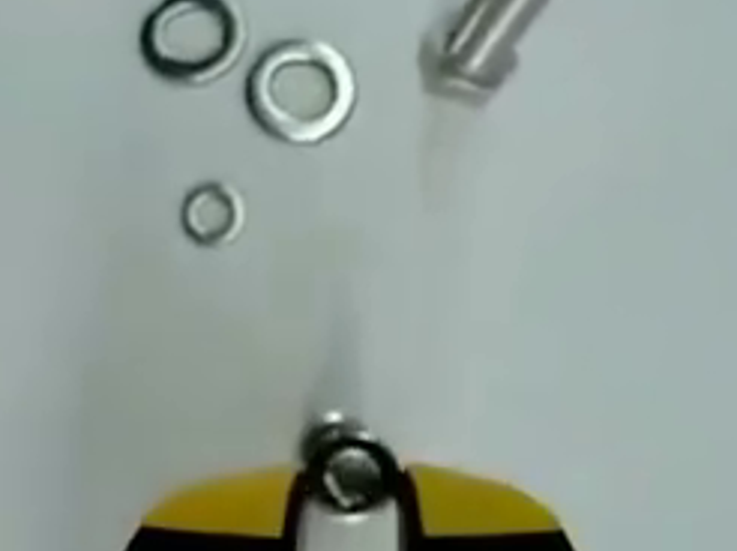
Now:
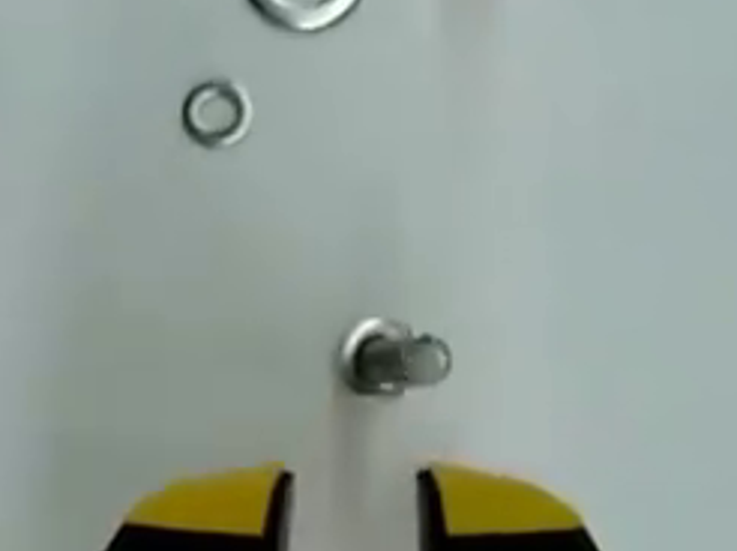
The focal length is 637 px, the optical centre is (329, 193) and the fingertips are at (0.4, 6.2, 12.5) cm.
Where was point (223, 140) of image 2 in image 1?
[216, 240]
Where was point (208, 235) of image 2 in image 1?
[198, 319]
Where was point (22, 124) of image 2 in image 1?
[40, 202]
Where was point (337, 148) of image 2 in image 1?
[316, 254]
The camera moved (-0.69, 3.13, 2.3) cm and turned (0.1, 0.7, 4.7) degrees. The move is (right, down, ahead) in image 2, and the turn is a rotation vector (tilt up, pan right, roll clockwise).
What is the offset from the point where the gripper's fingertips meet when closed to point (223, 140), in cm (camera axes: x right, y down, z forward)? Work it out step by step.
Match in image 1: (216, 240)
Lens distortion: small
Without the rotation = (216, 240) rotated by (-0.1, -0.7, -4.7) degrees = (212, 251)
Shift in y = 251 - 140 = 111 px
Pixels from centre = 251 - 193 = 58 px
Depth = (focal length * move down - pixels from centre * move ahead) / shift = (637 * 3.13 - 58 * 2.3) / 111 = (1993.81 - 133.4) / 111 = 1860.41 / 111 = 16.8 cm
Right of the camera = (x - centre x) * depth / focal length = (223 - 329) * 16.8 / 637 = -2.8 cm
Down from the camera = (y - centre y) * depth / focal length = (140 - 193) * 16.8 / 637 = -1.4 cm
From the fingertips = (right, down, depth) - fingertips = (-2.8, -1.4, 16.8) - (0.4, 6.2, 12.5) = (-3.2, -7.6, 4.3) cm
Is that point where the fingertips would close? no
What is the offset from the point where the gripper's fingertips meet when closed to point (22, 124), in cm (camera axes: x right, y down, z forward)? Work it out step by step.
Match in image 1: (40, 202)
Lens distortion: too large to triangulate
Depth by eye ~ 16.4 cm
Right of the camera ~ -8.6 cm
Down from the camera ~ -2.0 cm
From the fingertips = (right, down, depth) - fingertips = (-8.6, -2.0, 16.4) - (0.4, 6.2, 12.5) = (-9.0, -8.2, 3.9) cm
Is that point where the fingertips would close? no
